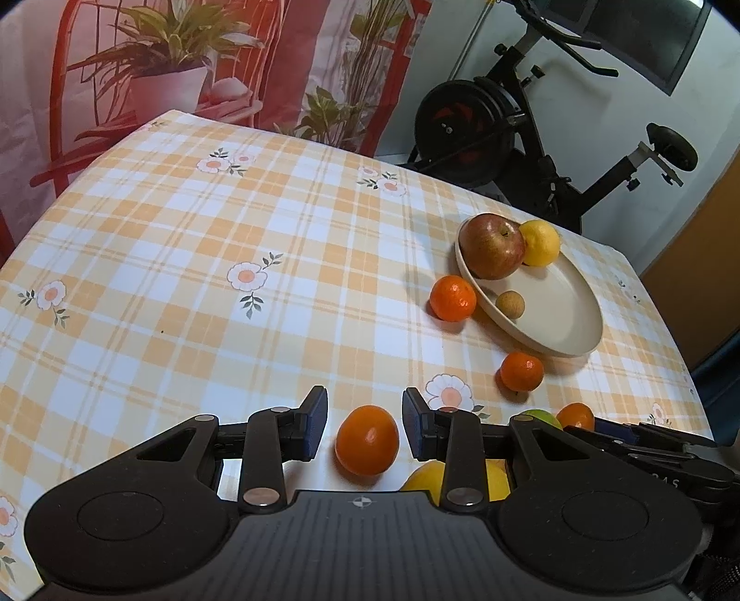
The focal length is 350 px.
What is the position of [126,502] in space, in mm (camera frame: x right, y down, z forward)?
(-47, 37, 49)

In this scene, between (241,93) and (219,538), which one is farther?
(241,93)

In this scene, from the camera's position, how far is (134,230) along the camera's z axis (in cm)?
25.0

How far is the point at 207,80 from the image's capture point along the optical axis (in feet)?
1.463

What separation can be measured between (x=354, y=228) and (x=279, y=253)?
8.6 cm

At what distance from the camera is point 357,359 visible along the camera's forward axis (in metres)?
0.241

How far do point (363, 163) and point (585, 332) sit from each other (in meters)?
0.346

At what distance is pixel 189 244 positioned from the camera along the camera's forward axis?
259 mm

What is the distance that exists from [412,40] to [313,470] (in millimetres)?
1039

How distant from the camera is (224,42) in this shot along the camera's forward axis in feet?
1.336

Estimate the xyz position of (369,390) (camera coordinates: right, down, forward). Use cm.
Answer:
(0.4, 5.2, 22.8)

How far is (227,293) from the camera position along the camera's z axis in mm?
242

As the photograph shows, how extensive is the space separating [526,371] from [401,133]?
1.537 m

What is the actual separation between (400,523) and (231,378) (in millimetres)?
176

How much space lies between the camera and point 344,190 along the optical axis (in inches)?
14.64

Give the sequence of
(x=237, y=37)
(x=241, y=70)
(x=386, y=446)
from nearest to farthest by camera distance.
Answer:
(x=386, y=446) → (x=237, y=37) → (x=241, y=70)

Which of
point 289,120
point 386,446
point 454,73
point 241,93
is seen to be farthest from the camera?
point 454,73

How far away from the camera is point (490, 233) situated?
29.1 cm

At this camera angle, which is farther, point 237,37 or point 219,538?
point 237,37

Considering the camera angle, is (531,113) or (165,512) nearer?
(165,512)

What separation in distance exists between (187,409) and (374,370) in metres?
0.128

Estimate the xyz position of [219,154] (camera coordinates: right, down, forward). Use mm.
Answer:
(-171, -190, 357)

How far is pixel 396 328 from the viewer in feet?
0.881
